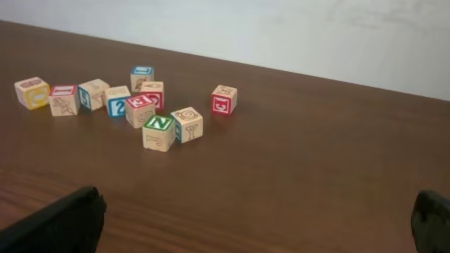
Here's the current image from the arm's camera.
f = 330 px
From the jaws, how far left or right is the tan block at (x=189, y=120)? Answer in inches.
Answer:
3.3 inches to the left
Distance, please: fingertips to the pale block at (x=91, y=88). Answer in inches.
Answer:
16.3 inches
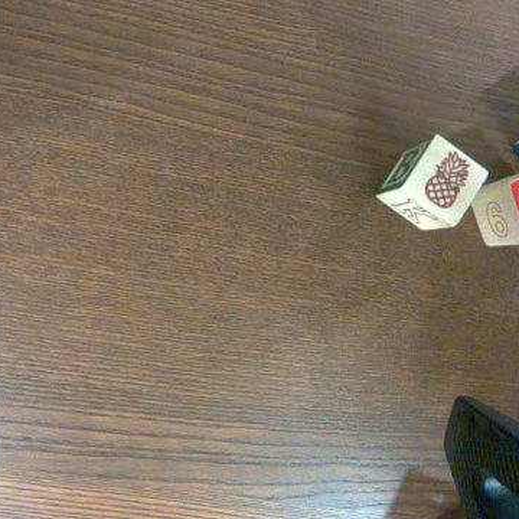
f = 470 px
From the jaws, how far left or right is the pale block at (x=434, y=180)? Answer in inches.
Answer:
3.7 inches to the right
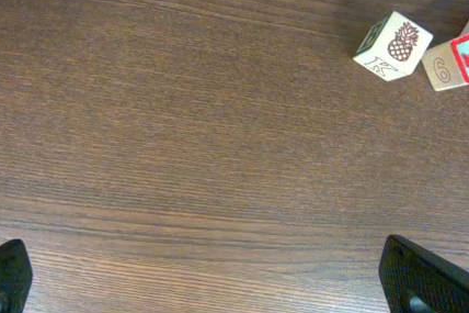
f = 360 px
From the jaws, how far left or right is the pale block at (x=398, y=41)? Answer in inches.
Answer:
4.8 inches to the right
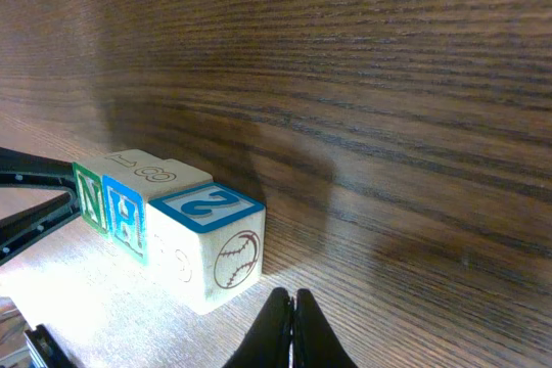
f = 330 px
From the jaws, how far left or right is the pale block at (x=207, y=220)? Answer in inches.
Answer:
1.0 inches to the left
